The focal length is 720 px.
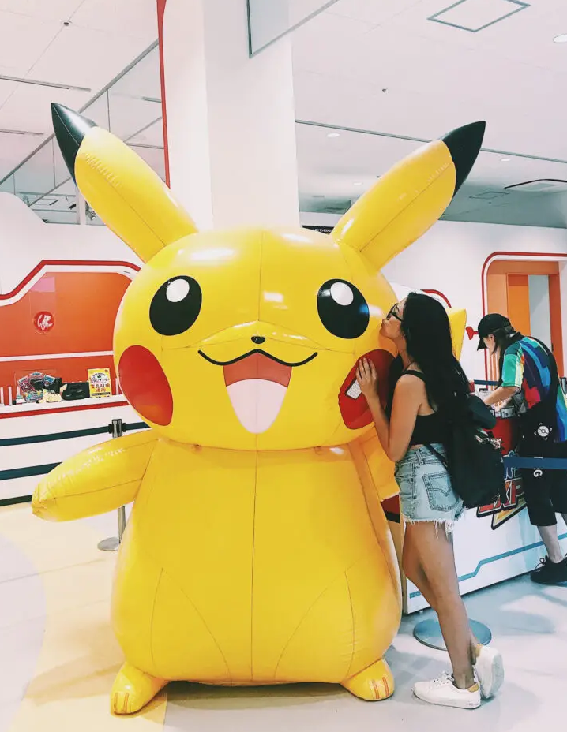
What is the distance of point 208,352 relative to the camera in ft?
7.54

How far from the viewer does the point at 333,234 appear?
8.66 feet

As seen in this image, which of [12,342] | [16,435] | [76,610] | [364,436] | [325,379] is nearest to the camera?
[325,379]

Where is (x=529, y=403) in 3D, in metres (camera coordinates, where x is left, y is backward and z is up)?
(-1.23, -3.59, -0.19)

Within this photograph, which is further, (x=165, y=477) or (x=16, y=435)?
(x=16, y=435)

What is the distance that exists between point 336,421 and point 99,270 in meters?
5.37

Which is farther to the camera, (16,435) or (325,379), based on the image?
(16,435)

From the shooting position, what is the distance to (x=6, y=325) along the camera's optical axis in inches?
271

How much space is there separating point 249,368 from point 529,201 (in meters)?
10.9

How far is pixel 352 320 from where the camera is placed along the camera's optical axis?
2.38 m

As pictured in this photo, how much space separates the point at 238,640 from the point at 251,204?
6.95ft

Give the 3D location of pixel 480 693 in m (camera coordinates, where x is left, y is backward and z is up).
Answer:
(-0.69, -2.50, -1.15)

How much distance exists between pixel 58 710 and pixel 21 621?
3.21 feet

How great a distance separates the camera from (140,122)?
6330 millimetres

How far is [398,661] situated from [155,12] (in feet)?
12.4

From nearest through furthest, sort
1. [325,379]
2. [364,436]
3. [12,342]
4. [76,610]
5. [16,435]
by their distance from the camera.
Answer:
1. [325,379]
2. [364,436]
3. [76,610]
4. [16,435]
5. [12,342]

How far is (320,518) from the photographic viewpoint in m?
2.45

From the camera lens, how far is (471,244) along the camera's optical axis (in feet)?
33.9

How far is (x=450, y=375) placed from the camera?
7.81 feet

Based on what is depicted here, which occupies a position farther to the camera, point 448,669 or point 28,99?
point 28,99

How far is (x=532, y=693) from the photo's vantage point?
8.40 feet

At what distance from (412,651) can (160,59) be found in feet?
10.6

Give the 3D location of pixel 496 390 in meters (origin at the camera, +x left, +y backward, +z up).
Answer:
(-1.08, -3.62, -0.12)
